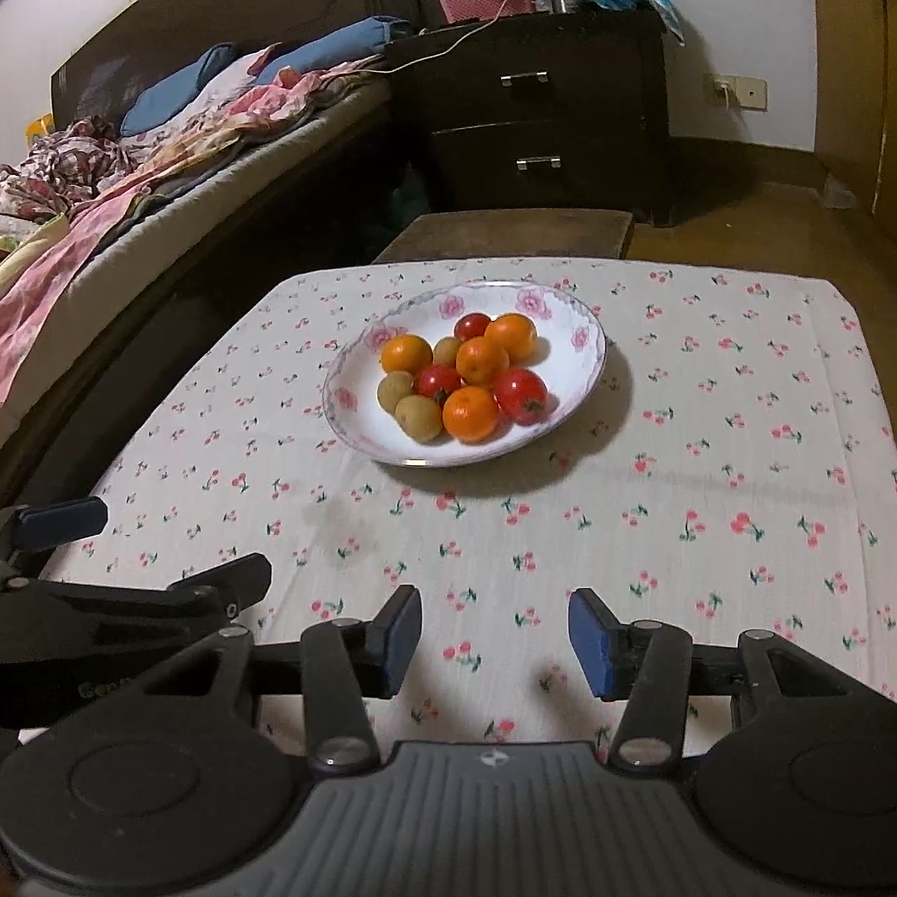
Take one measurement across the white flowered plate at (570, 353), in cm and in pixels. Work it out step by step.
Physical span ~ 18.5 cm
Edge pixels: (324, 410), (605, 336)
Apparent span = sqrt((605 - 324)**2 + (410 - 336)**2) = 291 px
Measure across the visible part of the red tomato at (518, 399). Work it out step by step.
Physical span ~ 3.0 cm
Edge pixels: (504, 414), (540, 378)
Apparent span = sqrt((540 - 504)**2 + (414 - 378)**2) = 51 px
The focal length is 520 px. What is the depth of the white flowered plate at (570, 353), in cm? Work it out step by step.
Distance from the camera = focal length * physical span / apparent span = 520 * 18.5 / 291 = 33.1 cm
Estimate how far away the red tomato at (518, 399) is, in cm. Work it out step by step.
Distance from the camera = focal length * physical span / apparent span = 520 * 3.0 / 51 = 30.6 cm
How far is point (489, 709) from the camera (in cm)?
21.7
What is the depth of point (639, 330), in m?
0.362
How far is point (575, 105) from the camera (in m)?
0.836
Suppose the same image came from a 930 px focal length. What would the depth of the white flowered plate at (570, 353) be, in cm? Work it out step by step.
Distance from the camera = focal length * physical span / apparent span = 930 * 18.5 / 291 = 59.1 cm
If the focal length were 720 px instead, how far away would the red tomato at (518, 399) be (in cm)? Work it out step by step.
Distance from the camera = focal length * physical span / apparent span = 720 * 3.0 / 51 = 42.4 cm
